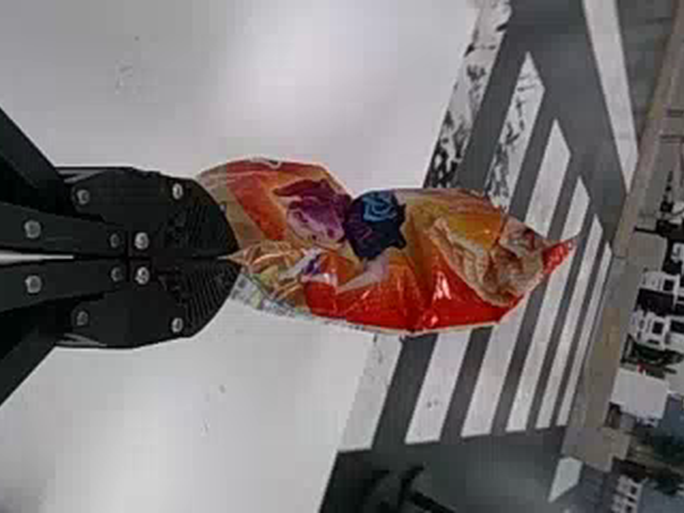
Query: ok so the spot at pixel (33, 464) and the spot at pixel (405, 490), which one is further away from the camera in this shot
Use a full sentence.
Result: Comparing how far the spot at pixel (33, 464) and the spot at pixel (405, 490) are from the camera, the farther is the spot at pixel (405, 490).
Query: Compare the depth of the spot at pixel (225, 390) and the spot at pixel (178, 60); which is closer to the camera? Use a full sentence.
Result: From the camera's viewpoint, the closer of the spot at pixel (225, 390) and the spot at pixel (178, 60) is the spot at pixel (178, 60).
Query: Range to the spot at pixel (552, 471)? Use a full sentence.
Result: Seen from the camera, the spot at pixel (552, 471) lies at a depth of 5337mm.
Query: Compute the depth difference, the spot at pixel (467, 349) minus the spot at pixel (167, 137). Use a full sentence.
Result: Along the viewing axis, the spot at pixel (467, 349) lies beyond the spot at pixel (167, 137) by 2360mm.
Query: How much distance lies between the spot at pixel (405, 490) and the spot at pixel (467, 349), point to point? Reply in plain English.
Result: Straight-line distance, the spot at pixel (405, 490) to the spot at pixel (467, 349): 847mm.
